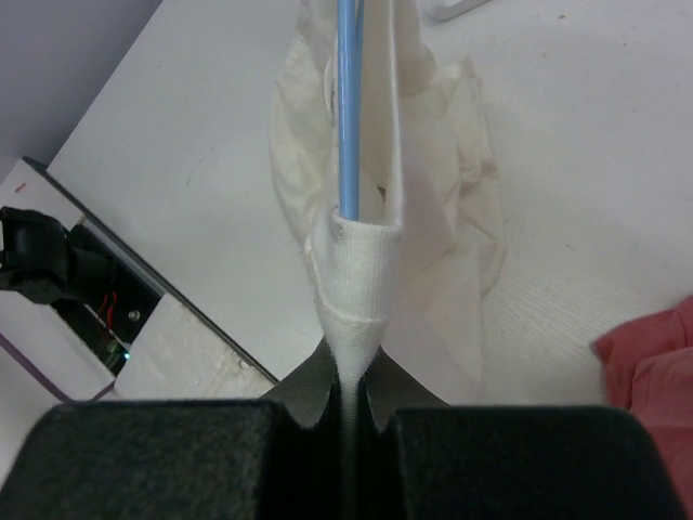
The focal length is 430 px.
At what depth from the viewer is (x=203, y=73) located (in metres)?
0.599

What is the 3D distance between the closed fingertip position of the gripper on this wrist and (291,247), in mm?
348

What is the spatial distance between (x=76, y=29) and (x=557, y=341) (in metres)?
0.779

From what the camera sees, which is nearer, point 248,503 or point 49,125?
point 248,503

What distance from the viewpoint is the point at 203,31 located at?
24.36 inches

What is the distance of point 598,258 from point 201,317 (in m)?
0.425

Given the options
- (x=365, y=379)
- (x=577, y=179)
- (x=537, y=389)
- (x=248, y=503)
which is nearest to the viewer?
(x=248, y=503)

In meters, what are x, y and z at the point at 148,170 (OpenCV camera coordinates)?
(-0.287, -0.134, 0.589)

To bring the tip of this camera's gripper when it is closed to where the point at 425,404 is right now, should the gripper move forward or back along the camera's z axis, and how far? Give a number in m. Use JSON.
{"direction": "back", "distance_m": 0.070}

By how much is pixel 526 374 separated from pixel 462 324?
0.231 ft

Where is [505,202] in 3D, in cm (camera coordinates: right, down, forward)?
(14.9, -6.4, 42.2)

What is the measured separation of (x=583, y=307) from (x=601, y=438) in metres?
0.393

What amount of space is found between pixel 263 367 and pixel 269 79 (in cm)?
36.7

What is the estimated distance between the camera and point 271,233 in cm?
50.1

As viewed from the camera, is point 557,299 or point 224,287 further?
point 224,287

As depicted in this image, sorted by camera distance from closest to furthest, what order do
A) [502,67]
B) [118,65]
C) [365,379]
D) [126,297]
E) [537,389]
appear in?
[365,379]
[537,389]
[502,67]
[126,297]
[118,65]

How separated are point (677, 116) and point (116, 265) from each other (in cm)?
64.4

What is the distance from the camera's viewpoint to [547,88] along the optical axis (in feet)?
1.427

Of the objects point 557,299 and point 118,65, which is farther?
point 118,65

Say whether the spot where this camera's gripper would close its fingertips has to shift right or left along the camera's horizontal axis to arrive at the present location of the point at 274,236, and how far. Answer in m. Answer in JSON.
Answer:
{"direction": "left", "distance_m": 0.093}

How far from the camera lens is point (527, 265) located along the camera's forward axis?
1.317 feet

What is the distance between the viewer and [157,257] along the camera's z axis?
54.8cm

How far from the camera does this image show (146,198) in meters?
0.578

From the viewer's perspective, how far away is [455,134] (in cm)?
44.3

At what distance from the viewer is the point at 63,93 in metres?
0.666

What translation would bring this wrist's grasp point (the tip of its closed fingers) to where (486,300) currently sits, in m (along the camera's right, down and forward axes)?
(0.127, 0.015, 0.257)

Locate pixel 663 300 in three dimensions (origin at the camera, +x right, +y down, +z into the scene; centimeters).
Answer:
(26.3, 2.9, 35.9)
